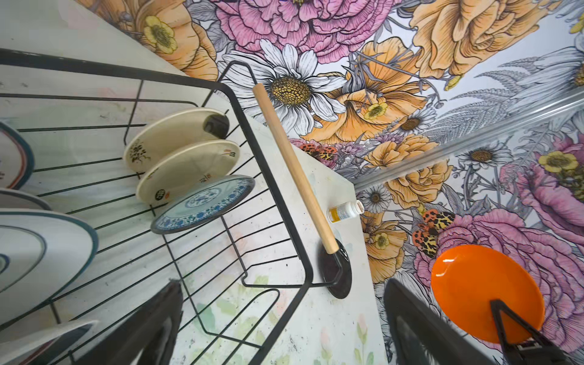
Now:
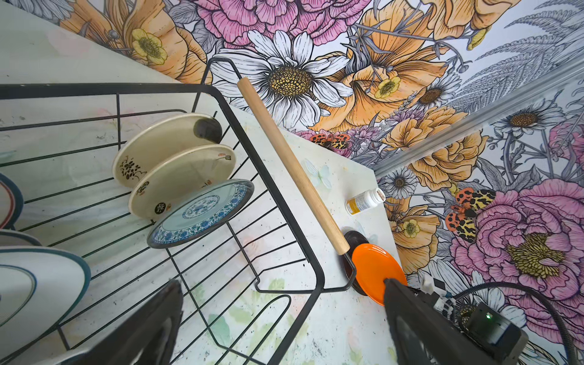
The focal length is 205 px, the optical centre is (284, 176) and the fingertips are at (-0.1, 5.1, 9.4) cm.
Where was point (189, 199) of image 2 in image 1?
[197, 189]
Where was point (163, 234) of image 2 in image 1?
[163, 220]
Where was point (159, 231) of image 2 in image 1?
[162, 217]
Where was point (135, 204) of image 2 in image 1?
[143, 188]
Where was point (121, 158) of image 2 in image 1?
[134, 141]
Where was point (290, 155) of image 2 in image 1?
[294, 159]
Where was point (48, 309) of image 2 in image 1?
[46, 281]
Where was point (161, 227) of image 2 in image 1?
[165, 213]
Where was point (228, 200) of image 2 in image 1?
[227, 195]
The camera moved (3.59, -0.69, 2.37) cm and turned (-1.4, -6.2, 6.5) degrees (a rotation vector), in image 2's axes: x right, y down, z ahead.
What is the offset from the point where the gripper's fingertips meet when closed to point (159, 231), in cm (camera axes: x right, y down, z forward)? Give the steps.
Match in image 1: (162, 217)
Lens distortion: small
Corrected for the turn = (162, 217) rotated by (1.4, 6.2, -6.5) degrees = (196, 221)
Shift in x = 196 − 159 = 37 px
Pixels from centre = 196 − 284 = -88 px
Depth = (focal length × move right − pixels from centre × move ahead) / shift = (205 × 3.59 − (-88) × 2.37) / 37 = (735.95 − (-208.56)) / 37 = 944.51 / 37 = 25.5 cm
Right of the camera ≈ -15.5 cm
Down from the camera ≈ 6.5 cm
Offset = (right, down, depth) − fingertips = (-15.5, 6.5, 25.5) − (-0.1, 5.1, 9.4) = (-15.4, 1.4, 16.1) cm
If I closed now, would that point be between the fingertips? no
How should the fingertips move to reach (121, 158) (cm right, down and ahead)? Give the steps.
Match in image 1: (134, 141)
Lens distortion: small
Corrected for the turn = (134, 141) rotated by (1.4, 6.2, -6.5) degrees = (162, 153)
Shift in x = 162 − 121 = 41 px
Pixels from centre = 162 − 284 = -122 px
Depth = (focal length × move right − pixels from centre × move ahead) / shift = (205 × 3.59 − (-122) × 2.37) / 41 = (735.95 − (-289.14)) / 41 = 1025.09 / 41 = 25.0 cm
Right of the camera ≈ -19.9 cm
Down from the camera ≈ -2.0 cm
Offset = (right, down, depth) − fingertips = (-19.9, -2.0, 25.0) − (-0.1, 5.1, 9.4) = (-19.8, -7.1, 15.6) cm
If I closed now, would that point be between the fingertips? no
